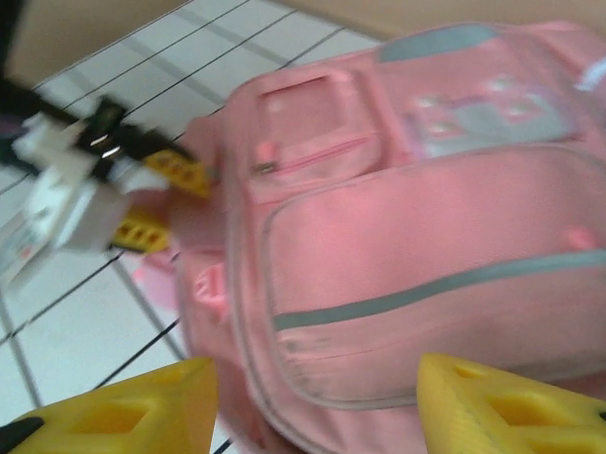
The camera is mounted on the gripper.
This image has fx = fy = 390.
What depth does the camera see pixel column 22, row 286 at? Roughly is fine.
approx. 0.36 metres

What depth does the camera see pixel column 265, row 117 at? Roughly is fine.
approx. 0.36 metres

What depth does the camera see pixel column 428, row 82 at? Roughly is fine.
approx. 0.34 metres

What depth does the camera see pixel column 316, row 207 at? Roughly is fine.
approx. 0.26 metres

